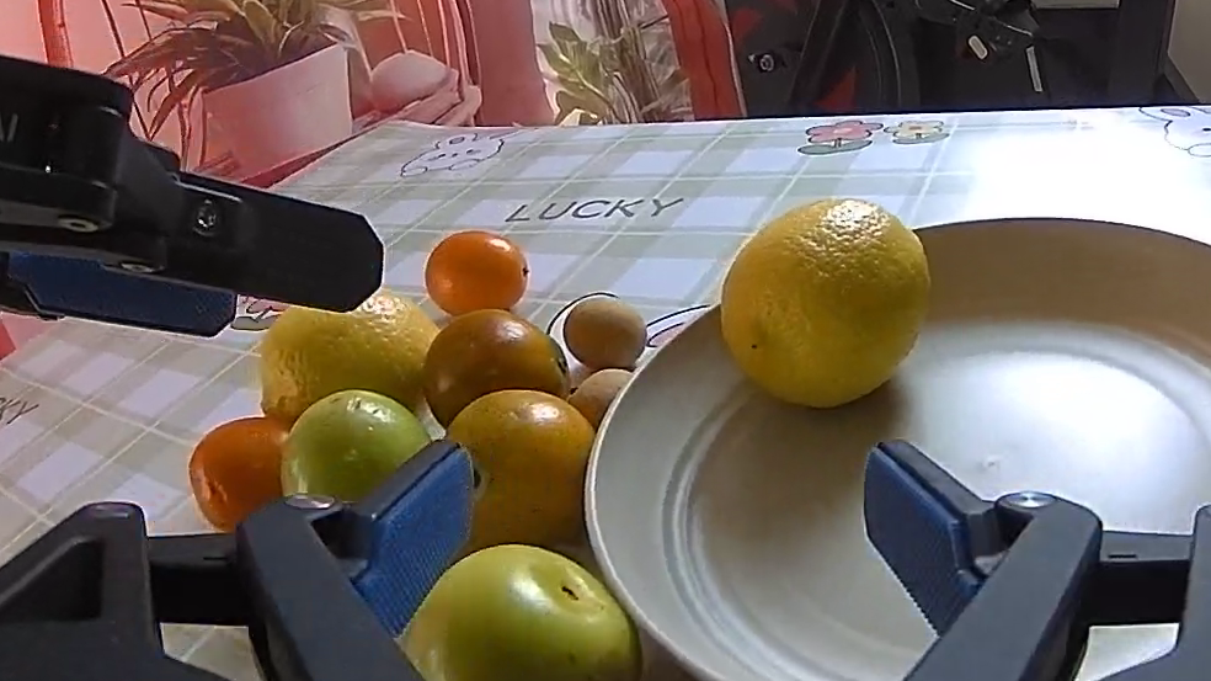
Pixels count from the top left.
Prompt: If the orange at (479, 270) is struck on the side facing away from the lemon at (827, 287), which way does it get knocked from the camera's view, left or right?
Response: Right

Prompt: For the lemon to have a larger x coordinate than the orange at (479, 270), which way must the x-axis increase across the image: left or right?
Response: Right

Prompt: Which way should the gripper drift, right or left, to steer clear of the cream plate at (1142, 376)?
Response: Left

